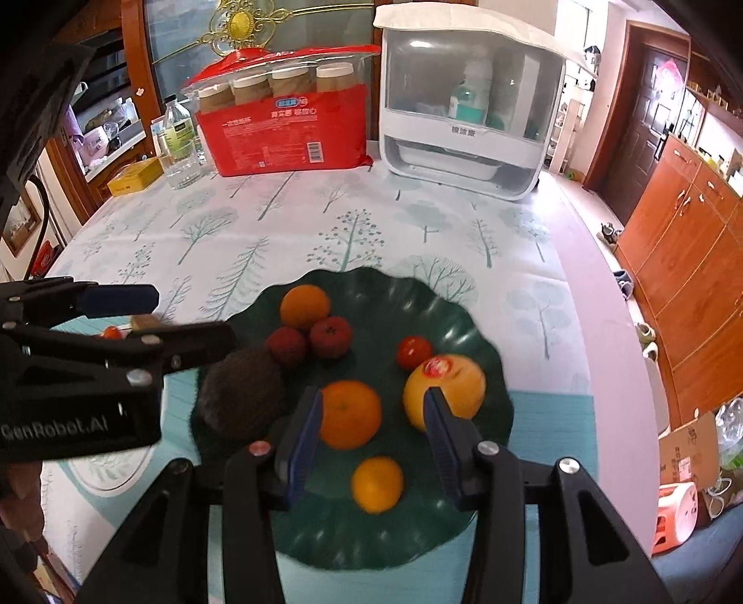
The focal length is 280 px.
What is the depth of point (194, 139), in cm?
47.1
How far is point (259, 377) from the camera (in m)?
0.17
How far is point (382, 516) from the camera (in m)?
0.15
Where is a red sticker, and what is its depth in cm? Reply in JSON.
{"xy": [439, 365], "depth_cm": 17.4}
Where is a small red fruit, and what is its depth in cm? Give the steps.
Position in the image: (413, 349)
Edges: (397, 362), (427, 340)
Apparent span = sqrt((427 - 397)^2 + (362 - 340)^2) = 37 px
Actual span ≈ 2.8 cm
Depth = focal length * actual span / apparent span = 280 * 2.8 / 37 = 21.2 cm
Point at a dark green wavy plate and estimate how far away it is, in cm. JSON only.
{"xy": [326, 531], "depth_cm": 14.7}
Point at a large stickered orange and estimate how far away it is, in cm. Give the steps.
Position in the image: (352, 407)
Edges: (350, 449), (353, 380)
Apparent span = sqrt((353 - 350)^2 + (449 - 380)^2) = 69 px
Actual span ≈ 4.4 cm
Depth = focal length * actual span / apparent span = 280 * 4.4 / 69 = 17.9 cm
